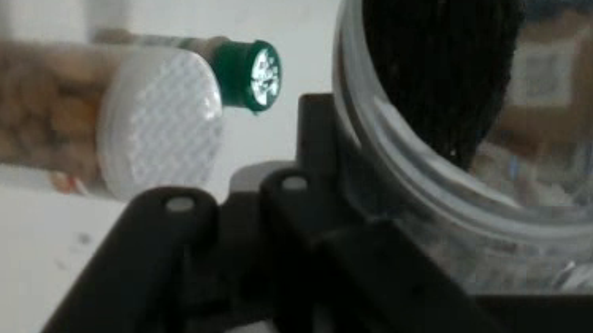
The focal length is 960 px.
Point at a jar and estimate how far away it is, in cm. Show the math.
Location: (86, 119)
Edge pixels: (61, 191), (67, 44)
Span in pixels = √((67 - 61)² + (191 - 44)²) = 147 px
Real span ≈ 6.1 cm
Depth = focal length · real span / span in pixels = 960 · 6.1 / 147 = 39.8 cm
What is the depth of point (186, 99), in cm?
39.4
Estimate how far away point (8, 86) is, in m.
0.398
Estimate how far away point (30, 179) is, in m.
0.398
